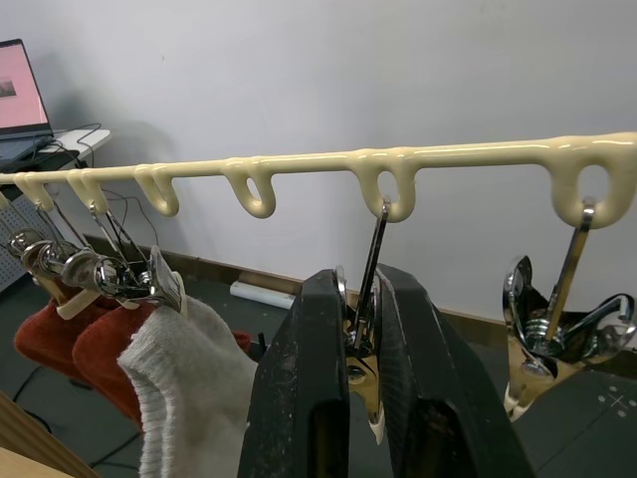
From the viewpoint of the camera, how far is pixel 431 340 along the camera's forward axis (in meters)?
0.070

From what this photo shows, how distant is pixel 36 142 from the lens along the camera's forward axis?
0.912m

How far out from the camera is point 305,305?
79 mm

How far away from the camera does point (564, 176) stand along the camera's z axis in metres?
0.089

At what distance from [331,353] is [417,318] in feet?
0.062

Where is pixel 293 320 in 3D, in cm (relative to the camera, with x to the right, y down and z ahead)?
(-0.6, 1.5, 7.7)

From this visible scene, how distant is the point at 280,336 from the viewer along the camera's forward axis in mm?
75

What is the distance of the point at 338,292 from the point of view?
0.087 m

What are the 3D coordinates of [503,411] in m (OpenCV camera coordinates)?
(0.029, 0.026, 0.062)

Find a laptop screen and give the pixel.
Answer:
(19, 82)

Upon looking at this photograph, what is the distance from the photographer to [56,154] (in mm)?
922

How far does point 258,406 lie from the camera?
0.063 m
